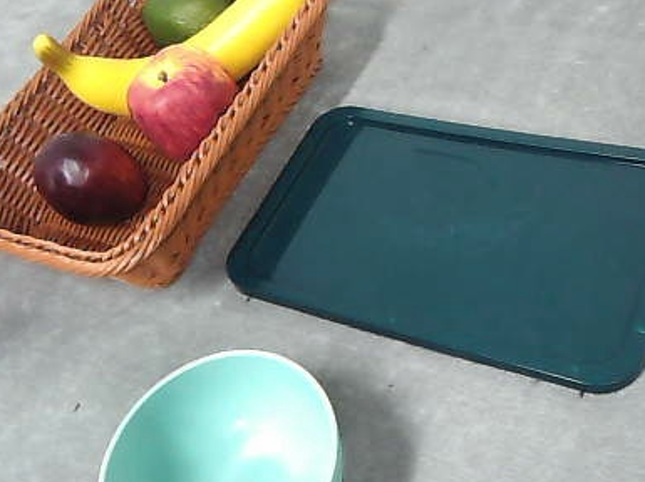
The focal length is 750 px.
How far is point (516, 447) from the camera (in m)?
0.38
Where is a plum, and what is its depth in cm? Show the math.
Pixel: (87, 176)
Edge pixels: (57, 211), (121, 147)
Size in the image = √((121 - 57)² + (211 - 147)²) = 91 px
Physical size ≈ 6.0 cm
Depth = focal length × physical size / size in the image = 750 × 6.0 / 91 = 49.5 cm
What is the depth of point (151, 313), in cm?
49.2
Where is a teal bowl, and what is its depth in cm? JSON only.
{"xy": [237, 429], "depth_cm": 41.3}
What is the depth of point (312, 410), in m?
0.39
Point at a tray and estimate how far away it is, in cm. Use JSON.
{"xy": [511, 251], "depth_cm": 44.3}
